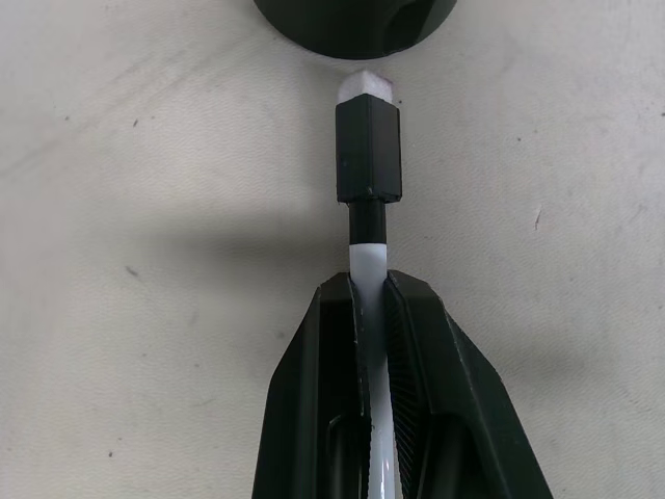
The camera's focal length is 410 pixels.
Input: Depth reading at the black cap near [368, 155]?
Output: 9.2 centimetres
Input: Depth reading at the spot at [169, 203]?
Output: 11.1 centimetres
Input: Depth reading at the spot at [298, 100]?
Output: 11.2 centimetres
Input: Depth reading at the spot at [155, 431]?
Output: 10.6 centimetres
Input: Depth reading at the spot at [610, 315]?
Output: 10.4 centimetres
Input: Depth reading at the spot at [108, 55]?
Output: 11.5 centimetres
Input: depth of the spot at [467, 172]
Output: 10.7 centimetres
